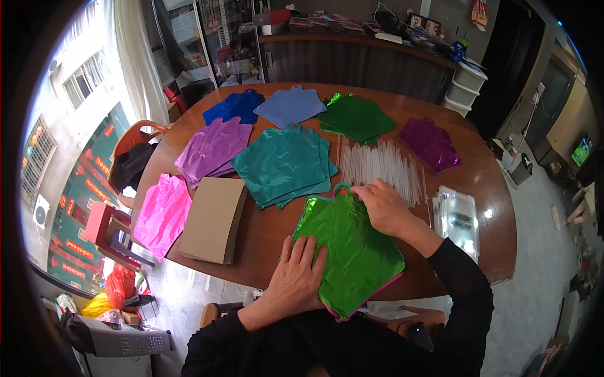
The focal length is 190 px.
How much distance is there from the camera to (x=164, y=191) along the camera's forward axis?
42.2 centimetres

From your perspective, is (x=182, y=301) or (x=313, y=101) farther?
(x=182, y=301)

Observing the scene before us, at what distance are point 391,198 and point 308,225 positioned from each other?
172 millimetres

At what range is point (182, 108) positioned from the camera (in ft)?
4.818

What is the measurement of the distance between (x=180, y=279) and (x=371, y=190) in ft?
4.516

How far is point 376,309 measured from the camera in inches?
37.52

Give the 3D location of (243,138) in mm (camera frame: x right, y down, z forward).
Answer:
(-214, -157, 521)

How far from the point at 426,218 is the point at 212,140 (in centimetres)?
63.4

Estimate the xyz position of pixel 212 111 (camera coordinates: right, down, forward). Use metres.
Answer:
(-0.397, -0.306, 0.612)

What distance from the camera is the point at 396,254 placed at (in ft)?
1.187

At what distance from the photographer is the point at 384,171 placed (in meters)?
0.443

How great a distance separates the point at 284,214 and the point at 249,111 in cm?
40.2

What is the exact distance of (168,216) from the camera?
0.385 meters

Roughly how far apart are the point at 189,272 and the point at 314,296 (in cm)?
117.8

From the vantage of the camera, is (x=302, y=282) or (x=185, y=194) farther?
(x=185, y=194)

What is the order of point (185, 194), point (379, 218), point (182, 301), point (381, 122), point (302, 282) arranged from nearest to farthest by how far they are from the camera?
1. point (302, 282)
2. point (379, 218)
3. point (185, 194)
4. point (381, 122)
5. point (182, 301)

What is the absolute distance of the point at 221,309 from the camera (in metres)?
0.436

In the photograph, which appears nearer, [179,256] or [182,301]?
[179,256]

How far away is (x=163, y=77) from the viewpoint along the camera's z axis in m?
1.030

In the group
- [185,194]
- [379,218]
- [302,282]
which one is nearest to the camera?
[302,282]

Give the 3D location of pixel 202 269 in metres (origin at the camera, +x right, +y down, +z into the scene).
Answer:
(-0.241, 0.164, 0.332)

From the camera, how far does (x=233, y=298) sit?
3.183ft

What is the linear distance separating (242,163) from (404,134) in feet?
1.566
